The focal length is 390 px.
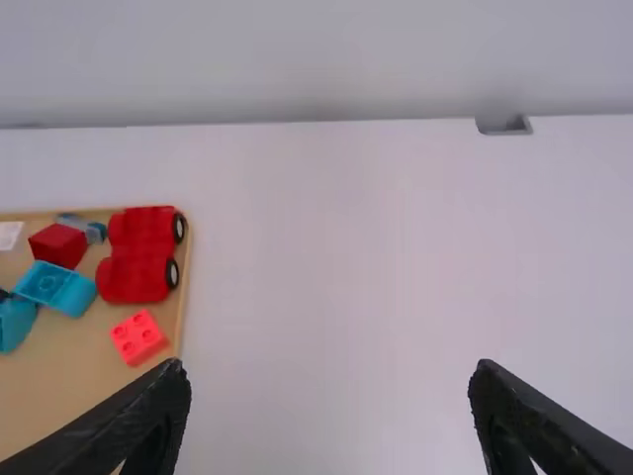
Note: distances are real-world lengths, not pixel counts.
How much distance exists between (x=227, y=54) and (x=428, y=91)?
0.770 feet

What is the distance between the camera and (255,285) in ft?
1.13

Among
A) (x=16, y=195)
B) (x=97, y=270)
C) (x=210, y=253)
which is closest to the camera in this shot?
(x=97, y=270)

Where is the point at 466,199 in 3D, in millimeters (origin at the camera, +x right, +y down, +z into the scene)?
(147, -44, 402)

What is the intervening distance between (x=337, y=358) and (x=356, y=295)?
0.192 feet

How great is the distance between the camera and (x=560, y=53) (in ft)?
1.41

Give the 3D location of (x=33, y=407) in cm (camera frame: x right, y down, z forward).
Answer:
(-22.0, 12.5, 28.9)

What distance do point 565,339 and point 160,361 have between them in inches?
13.22

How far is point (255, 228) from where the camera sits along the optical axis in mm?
378

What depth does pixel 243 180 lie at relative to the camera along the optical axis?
40.9cm

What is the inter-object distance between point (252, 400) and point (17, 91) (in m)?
0.43

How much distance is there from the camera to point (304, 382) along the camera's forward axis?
0.994 feet

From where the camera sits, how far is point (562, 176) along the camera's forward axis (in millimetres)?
422

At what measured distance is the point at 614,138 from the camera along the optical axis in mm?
457

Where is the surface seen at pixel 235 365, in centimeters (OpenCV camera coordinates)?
(-7.1, 10.0, 30.8)

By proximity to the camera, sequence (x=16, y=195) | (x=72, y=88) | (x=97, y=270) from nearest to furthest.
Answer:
(x=97, y=270) < (x=16, y=195) < (x=72, y=88)

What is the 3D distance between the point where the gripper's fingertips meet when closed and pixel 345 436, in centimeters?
21.9

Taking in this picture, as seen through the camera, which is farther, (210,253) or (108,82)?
(108,82)

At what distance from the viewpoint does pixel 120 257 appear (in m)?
0.33

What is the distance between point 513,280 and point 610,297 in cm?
8.7

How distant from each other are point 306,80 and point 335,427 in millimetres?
359

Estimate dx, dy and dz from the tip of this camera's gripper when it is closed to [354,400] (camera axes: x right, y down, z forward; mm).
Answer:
(22, 88, 202)

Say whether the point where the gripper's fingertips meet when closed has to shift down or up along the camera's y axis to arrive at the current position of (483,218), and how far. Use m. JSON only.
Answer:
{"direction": "up", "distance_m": 0.058}

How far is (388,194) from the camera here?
40.3cm

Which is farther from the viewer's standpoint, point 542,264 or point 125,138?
point 125,138

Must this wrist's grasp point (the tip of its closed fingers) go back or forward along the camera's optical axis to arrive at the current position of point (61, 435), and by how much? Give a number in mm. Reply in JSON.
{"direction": "back", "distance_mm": 36}

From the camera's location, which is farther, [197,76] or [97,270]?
[197,76]
